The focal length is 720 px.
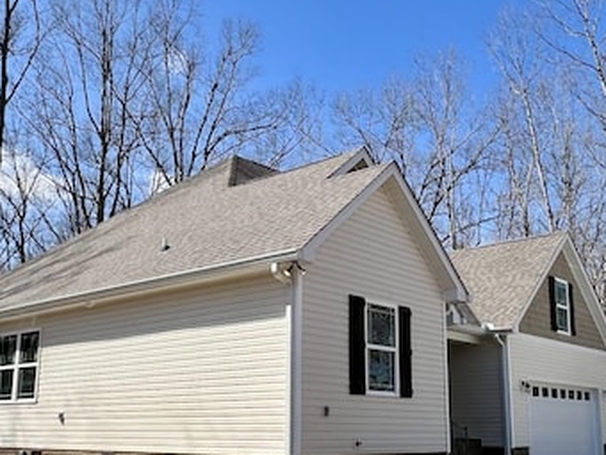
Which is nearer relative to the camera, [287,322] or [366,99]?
[287,322]

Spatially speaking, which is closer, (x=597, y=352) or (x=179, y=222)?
(x=179, y=222)

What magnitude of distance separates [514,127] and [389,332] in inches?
855

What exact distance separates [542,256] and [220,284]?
1013 centimetres

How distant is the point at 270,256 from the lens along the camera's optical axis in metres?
9.62

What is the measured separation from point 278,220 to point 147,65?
20.3 metres

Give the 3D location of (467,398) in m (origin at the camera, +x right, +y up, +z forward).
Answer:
(3.63, -3.78, 15.56)

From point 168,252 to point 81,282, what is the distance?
76.1 inches

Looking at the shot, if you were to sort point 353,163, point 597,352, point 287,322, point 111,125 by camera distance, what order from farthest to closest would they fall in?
point 111,125 → point 597,352 → point 353,163 → point 287,322

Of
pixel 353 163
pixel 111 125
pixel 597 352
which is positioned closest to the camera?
pixel 353 163

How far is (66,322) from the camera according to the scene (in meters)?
12.9

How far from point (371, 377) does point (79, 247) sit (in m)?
8.84

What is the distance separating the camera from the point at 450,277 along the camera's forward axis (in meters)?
12.5

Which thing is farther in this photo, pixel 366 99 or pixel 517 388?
pixel 366 99

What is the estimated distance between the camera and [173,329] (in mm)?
10915

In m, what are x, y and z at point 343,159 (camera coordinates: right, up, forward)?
(0.74, 1.22, 13.37)

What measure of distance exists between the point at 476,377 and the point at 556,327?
3.26m

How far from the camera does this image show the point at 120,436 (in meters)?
11.4

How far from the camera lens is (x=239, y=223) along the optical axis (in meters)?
12.2

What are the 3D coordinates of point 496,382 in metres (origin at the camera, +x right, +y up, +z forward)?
(4.16, -3.34, 15.21)

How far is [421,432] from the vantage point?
11484 mm

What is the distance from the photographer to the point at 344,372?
10244mm

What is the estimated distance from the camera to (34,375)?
13.3m
